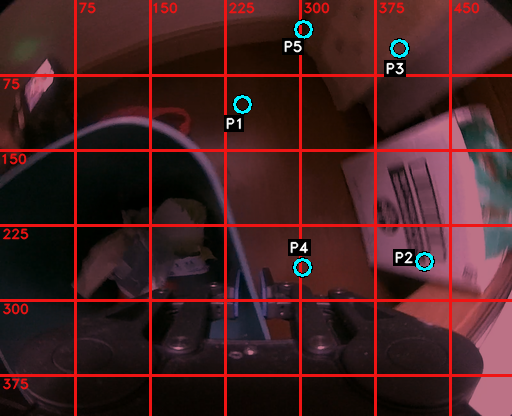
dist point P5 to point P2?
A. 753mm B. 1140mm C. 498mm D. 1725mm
C. 498mm
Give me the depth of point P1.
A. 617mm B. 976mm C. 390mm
C. 390mm
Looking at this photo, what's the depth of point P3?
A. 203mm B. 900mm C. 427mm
A. 203mm
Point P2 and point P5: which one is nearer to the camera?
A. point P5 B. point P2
B. point P2
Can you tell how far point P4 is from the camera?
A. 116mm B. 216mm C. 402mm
C. 402mm
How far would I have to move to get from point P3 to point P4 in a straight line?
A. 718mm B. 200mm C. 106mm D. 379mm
D. 379mm
